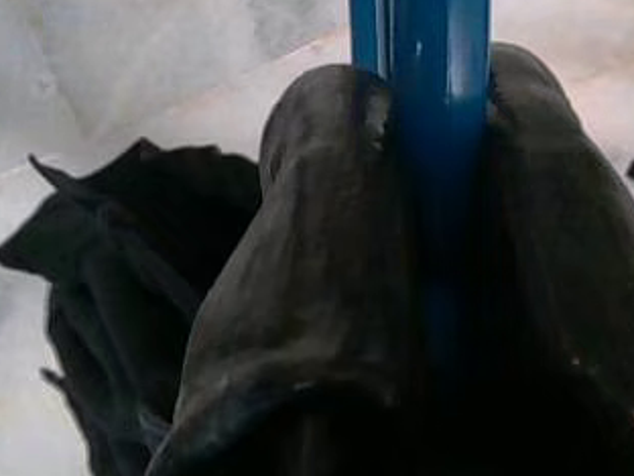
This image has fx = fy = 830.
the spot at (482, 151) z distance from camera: 7.2 centimetres.
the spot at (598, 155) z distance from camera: 7.1 centimetres.
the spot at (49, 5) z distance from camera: 71.5 centimetres.
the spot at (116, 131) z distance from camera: 74.5 centimetres.
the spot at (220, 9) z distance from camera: 74.6 centimetres.
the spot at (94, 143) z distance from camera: 74.3 centimetres.
